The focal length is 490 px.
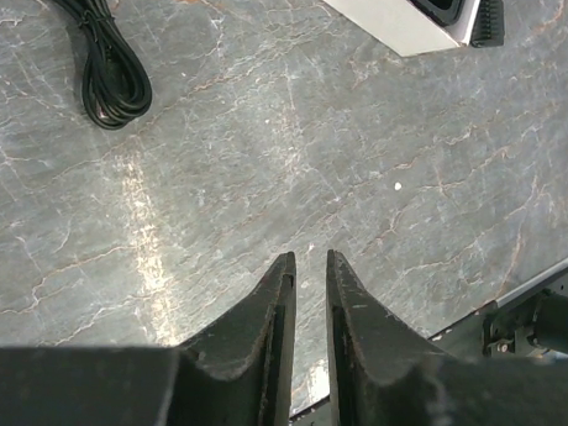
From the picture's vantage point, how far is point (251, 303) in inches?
4.16

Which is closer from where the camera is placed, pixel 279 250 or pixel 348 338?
pixel 348 338

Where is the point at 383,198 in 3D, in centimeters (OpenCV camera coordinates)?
(8.1, -1.2, 39.2)

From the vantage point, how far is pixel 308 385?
1.216 ft

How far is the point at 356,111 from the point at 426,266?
0.16m

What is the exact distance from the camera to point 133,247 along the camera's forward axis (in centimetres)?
28.4

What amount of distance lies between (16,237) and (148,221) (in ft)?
0.22

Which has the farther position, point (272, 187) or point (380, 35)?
point (380, 35)

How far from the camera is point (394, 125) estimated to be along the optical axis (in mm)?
388

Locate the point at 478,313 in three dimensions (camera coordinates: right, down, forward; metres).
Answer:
(0.200, 0.103, 0.487)

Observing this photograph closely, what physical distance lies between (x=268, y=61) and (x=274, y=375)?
0.26 m

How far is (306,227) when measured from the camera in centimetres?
35.1

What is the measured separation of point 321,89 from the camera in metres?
0.34

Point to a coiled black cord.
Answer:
[75, 8]

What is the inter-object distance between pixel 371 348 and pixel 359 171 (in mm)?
303

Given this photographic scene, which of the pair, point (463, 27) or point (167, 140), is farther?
point (463, 27)

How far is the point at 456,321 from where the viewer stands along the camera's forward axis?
467 mm

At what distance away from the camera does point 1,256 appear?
0.815 feet
